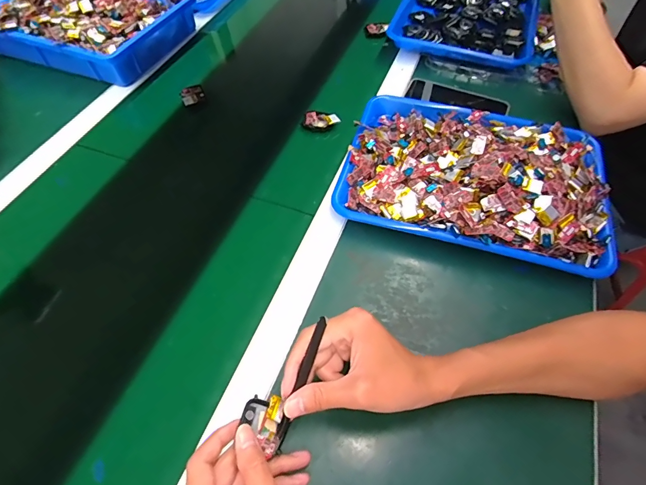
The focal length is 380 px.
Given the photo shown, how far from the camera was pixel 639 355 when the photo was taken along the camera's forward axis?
0.328 metres

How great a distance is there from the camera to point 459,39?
2.172 ft

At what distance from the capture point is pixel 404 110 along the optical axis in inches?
23.11

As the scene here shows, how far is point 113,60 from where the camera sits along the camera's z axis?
24.42 inches

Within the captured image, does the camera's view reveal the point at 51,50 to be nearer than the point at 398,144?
No

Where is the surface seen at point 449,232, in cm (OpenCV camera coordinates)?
(14.7, -1.2, 44.5)

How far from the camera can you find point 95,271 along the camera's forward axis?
0.812 m

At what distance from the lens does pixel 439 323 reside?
417 mm

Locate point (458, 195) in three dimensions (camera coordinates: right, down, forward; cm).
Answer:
(15.8, -5.5, 44.6)

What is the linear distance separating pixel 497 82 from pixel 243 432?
65.3 centimetres

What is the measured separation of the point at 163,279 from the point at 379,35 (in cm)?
69.9

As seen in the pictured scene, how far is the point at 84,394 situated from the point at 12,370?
0.137 metres

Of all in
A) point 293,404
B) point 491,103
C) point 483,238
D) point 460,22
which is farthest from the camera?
point 460,22

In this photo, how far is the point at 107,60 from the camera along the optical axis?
24.30 inches

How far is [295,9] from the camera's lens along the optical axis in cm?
177.9

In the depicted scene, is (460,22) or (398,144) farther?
(460,22)

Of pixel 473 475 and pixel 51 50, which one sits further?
pixel 51 50

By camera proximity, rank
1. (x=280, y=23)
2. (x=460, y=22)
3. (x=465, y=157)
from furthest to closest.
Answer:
(x=280, y=23) > (x=460, y=22) > (x=465, y=157)

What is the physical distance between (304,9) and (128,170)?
1.328 meters

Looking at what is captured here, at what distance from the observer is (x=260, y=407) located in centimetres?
33.3

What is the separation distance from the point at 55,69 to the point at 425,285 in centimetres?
75.5

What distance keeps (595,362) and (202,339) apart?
14.88 inches

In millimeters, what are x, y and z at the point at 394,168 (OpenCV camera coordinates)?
(92, -96, 496)
